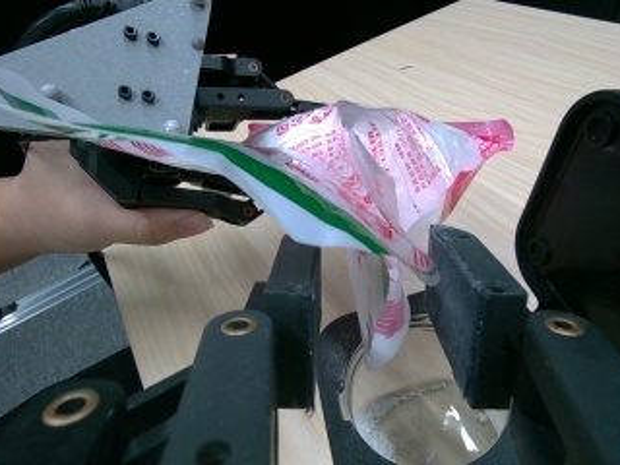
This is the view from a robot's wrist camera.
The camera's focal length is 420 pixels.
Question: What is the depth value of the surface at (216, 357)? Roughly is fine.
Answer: 63 mm

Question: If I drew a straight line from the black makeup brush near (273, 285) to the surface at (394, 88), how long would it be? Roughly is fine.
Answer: Not in this picture

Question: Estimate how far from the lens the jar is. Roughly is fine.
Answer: 212 mm

